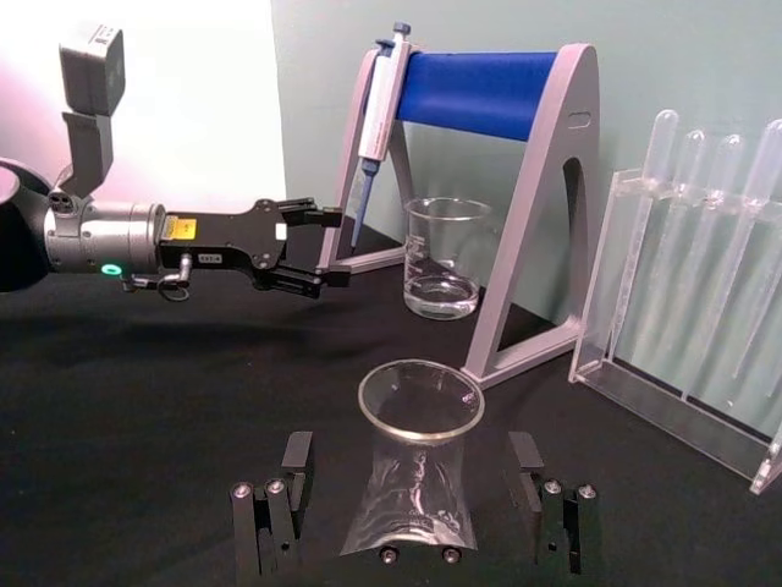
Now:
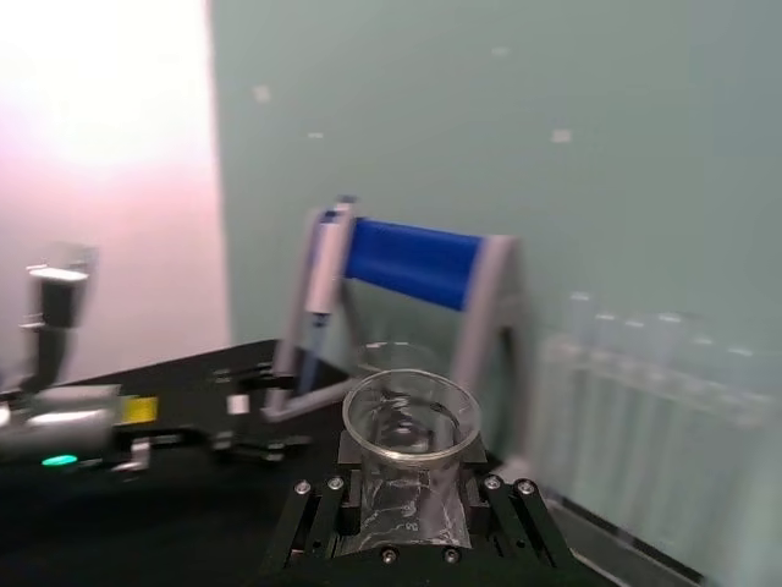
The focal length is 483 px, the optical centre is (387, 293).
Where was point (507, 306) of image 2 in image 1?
[577, 131]
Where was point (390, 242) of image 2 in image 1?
[448, 73]
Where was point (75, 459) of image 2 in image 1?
[121, 270]
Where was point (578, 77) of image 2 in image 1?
out of view
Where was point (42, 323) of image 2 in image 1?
[70, 109]
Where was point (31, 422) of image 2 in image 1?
[77, 227]
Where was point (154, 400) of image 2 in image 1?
[197, 221]
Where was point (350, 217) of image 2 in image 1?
[403, 48]
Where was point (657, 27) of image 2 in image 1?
out of view
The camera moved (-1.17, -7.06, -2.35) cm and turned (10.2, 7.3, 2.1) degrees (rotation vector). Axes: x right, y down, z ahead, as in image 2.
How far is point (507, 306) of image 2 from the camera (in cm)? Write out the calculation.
Same point in image 1: (577, 131)
Lens distortion: small
Without the rotation = (577, 131) rotated by (-10.2, -7.3, -2.1) degrees = (499, 221)
Shift in y = 221 - 306 = -85 px
Pixels from centre = 221 - 293 = -72 px
Depth = (focal length * move down - pixels from centre * move ahead) / shift = (483 * (-7.06) - (-72) * (-2.35)) / (-85) = (-3409.98 - 169.2) / (-85) = -3579.18 / (-85) = 42.1 cm
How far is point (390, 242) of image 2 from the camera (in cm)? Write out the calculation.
Same point in image 1: (448, 73)
Lens distortion: small
Without the rotation = (448, 73) rotated by (-10.2, -7.3, -2.1) degrees = (378, 170)
Shift in y = 170 - 242 = -72 px
Pixels from centre = 170 - 293 = -123 px
Depth = (focal length * move down - pixels from centre * move ahead) / shift = (483 * (-7.06) - (-123) * (-2.35)) / (-72) = (-3409.98 - 289.05) / (-72) = -3699.03 / (-72) = 51.4 cm
